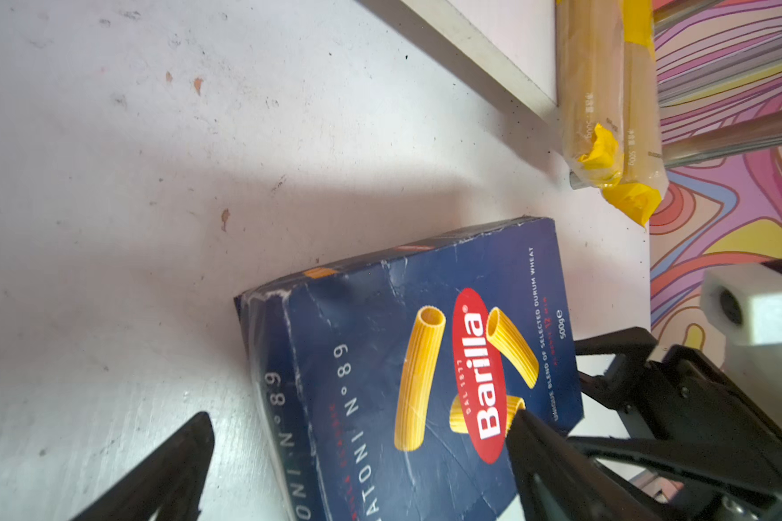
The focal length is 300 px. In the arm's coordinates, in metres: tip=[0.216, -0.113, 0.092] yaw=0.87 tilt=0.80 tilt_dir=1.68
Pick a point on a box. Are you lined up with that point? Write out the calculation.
Box: pixel (390, 369)
Going straight down, the gripper lands at: (331, 415)
Offset right in the image ≈ 0.029 m
Offset up in the image ≈ 0.011 m
Image right, in the arm's axes = (cos(yaw), sin(yaw)) = (cos(0.87), sin(0.87)) = (0.645, 0.764)
Image up, in the arm's axes = (-sin(yaw), cos(yaw)) = (-0.764, 0.645)
Move = offset right * image right + offset up * image up = 0.029 * (0.645, 0.764) + 0.011 * (-0.764, 0.645) = (0.010, 0.029) m
Target = tip + move = (0.216, -0.113) + (0.010, 0.029) = (0.226, -0.084) m
Length of the move = sqrt(0.010^2 + 0.029^2) = 0.031 m
Lined up (within 0.02 m)? 0.031 >= 0.02, so no
